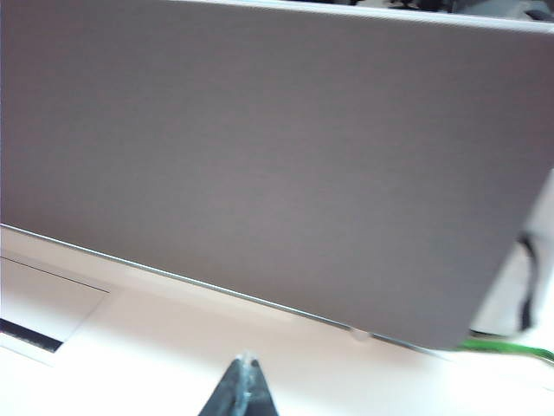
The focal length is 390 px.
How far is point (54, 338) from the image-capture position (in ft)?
1.509

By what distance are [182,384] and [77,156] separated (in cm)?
26.8

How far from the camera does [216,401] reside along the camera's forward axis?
0.079 meters

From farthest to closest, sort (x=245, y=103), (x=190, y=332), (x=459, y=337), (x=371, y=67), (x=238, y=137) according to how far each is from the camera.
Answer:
(x=190, y=332) > (x=459, y=337) > (x=238, y=137) > (x=245, y=103) > (x=371, y=67)

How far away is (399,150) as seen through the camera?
29.5 cm

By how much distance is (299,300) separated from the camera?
0.453 m

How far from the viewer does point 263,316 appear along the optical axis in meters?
0.483

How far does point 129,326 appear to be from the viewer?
0.473m

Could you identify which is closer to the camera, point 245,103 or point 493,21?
point 493,21

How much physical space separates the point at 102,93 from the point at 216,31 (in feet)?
0.455

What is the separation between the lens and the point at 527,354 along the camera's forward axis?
1.446ft

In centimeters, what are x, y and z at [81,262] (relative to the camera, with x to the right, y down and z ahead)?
(-28.1, 7.8, 55.5)

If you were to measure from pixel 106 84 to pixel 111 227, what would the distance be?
0.657ft

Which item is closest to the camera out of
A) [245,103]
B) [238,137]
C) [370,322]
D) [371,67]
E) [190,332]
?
[371,67]

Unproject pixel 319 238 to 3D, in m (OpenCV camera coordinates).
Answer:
(0.037, 0.031, 0.380)

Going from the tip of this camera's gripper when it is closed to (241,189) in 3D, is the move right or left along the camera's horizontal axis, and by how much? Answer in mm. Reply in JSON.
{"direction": "left", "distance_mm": 29}

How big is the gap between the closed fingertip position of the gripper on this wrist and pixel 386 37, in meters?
0.226

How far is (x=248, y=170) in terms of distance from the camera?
357 mm

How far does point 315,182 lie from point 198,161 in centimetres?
11.4

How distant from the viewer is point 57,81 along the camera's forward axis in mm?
371

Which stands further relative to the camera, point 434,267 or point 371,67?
point 434,267

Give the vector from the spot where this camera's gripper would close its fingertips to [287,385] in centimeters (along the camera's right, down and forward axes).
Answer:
(1.5, 15.0, 32.0)

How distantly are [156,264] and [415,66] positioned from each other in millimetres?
393

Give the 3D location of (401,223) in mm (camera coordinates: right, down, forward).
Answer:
(102, 14, 336)

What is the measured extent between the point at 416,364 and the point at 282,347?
149 mm

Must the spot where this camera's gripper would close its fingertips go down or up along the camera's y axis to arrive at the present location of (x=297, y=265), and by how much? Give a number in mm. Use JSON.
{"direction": "down", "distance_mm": 25}
